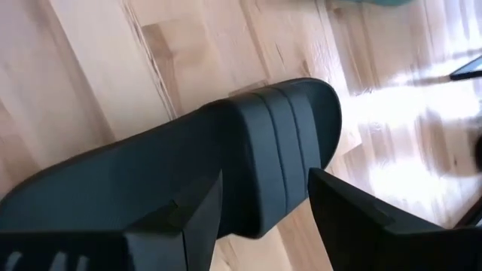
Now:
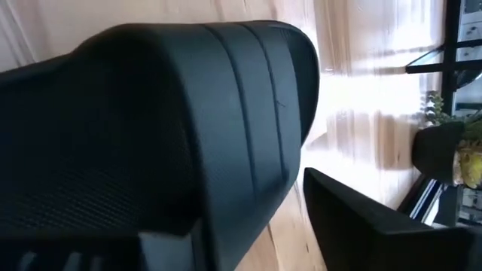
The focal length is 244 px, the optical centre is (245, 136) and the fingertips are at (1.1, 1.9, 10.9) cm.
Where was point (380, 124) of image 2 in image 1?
[424, 132]
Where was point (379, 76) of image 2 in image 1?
[415, 87]
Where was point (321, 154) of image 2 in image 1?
[358, 163]
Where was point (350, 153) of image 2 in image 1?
[390, 161]
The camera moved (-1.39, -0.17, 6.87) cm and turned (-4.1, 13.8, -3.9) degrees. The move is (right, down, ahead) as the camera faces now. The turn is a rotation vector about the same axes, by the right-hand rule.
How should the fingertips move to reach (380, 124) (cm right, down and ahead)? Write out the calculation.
In image 1: (424, 132)
Lens distortion: small
Without the rotation = (424, 132) rotated by (4.1, -13.8, 3.9) degrees = (347, 125)
Parallax in x = 347 - 380 = -33 px
Pixels from centre = 347 - 245 = 102 px
Depth = (focal length · move right - pixels from centre · move ahead) / parallax = (244 · (-1.39) - 102 · 6.87) / (-33) = (-339.16 - 700.74) / (-33) = -1039.9 / (-33) = 31.5 cm
Right of the camera ≈ 17.6 cm
Down from the camera ≈ -1.6 cm
From the fingertips = (right, down, depth) - fingertips = (17.6, -1.6, 31.5) - (1.1, 1.9, 10.9) = (16.5, -3.5, 20.6) cm
Would closing now pinch that exact spot? no
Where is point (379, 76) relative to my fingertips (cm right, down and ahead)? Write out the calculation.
In image 1: (415, 87)
Lens distortion: small
Without the rotation = (415, 87) rotated by (4.1, -13.8, 3.9) degrees = (344, 84)
Parallax in x = 344 - 379 = -35 px
Pixels from centre = 344 - 245 = 99 px
Depth = (focal length · move right - pixels from centre · move ahead) / parallax = (244 · (-1.39) - 99 · 6.87) / (-35) = (-339.16 - 680.13) / (-35) = -1019.29 / (-35) = 29.1 cm
Right of the camera = (x - centre x) · depth / focal length = (379 - 245) · 29.1 / 244 = 16.0 cm
Down from the camera = (y - centre y) · depth / focal length = (76 - 136) · 29.1 / 244 = -7.2 cm
From the fingertips = (right, down, depth) - fingertips = (16.0, -7.2, 29.1) - (1.1, 1.9, 10.9) = (14.9, -9.1, 18.2) cm
Would closing now pinch that exact spot? no
